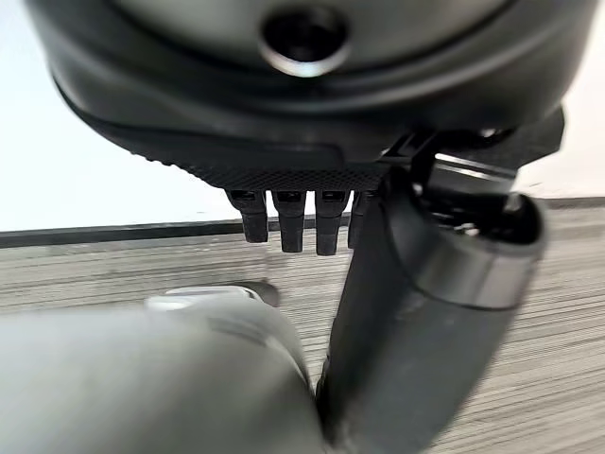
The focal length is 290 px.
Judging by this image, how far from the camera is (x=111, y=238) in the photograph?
1.557ft

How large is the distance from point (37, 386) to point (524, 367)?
0.658 m

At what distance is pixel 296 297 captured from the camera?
49.4 cm

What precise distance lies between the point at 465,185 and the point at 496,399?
23.60 inches

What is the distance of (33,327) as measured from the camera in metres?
0.080

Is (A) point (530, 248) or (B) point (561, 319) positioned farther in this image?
(B) point (561, 319)

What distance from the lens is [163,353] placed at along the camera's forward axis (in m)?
0.078

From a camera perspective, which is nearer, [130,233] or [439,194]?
[439,194]

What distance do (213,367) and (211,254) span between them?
437 millimetres

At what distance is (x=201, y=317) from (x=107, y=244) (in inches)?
19.02

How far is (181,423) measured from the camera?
0.245 feet

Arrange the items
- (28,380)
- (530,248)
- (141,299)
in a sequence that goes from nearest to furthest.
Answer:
(530,248), (28,380), (141,299)

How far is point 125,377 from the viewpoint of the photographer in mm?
69

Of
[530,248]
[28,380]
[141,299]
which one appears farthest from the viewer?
[141,299]

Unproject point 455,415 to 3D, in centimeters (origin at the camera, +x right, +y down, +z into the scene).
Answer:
(3.4, 4.4, 7.1)

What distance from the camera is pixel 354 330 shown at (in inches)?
2.56

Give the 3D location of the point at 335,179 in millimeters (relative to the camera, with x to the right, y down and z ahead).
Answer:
(6, -17, 82)

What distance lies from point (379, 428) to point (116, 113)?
0.091 m

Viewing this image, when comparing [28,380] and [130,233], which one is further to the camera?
[130,233]

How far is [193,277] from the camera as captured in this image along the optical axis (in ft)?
1.601

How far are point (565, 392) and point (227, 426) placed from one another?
693 millimetres

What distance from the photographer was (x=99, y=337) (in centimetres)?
7.9

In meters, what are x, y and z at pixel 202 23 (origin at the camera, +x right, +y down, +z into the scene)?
(-0.016, -0.030, 0.039)
